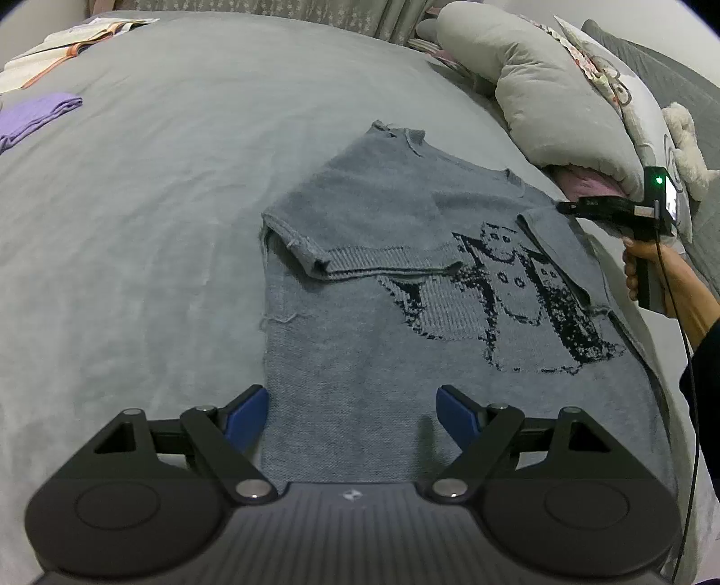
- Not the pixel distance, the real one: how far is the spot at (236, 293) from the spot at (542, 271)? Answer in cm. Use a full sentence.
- The vector from the spot at (236, 293) to the spot at (542, 271) has a length of 28.4 centimetres.
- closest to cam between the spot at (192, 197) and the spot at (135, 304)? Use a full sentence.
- Depth-wise, of the spot at (192, 197) and the spot at (135, 304), the nearer is the spot at (135, 304).
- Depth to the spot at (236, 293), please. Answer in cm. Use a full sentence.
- Along the camera's viewing axis, the spot at (236, 293) is 18.4 centimetres out.
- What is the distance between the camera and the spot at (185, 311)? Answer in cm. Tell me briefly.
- The depth of the spot at (185, 311) is 16.8 centimetres.
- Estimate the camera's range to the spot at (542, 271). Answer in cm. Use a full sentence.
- Relative to the camera, the spot at (542, 271) sits at a depth of 30.0 centimetres.
